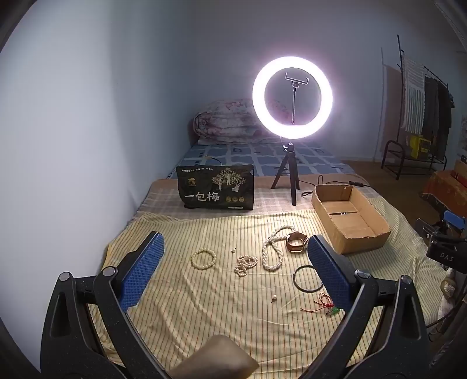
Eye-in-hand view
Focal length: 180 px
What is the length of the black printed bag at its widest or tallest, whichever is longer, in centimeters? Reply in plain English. 23.7 cm or so.
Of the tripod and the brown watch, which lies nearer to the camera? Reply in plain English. The brown watch, I think.
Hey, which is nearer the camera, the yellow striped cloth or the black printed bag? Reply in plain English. It's the yellow striped cloth.
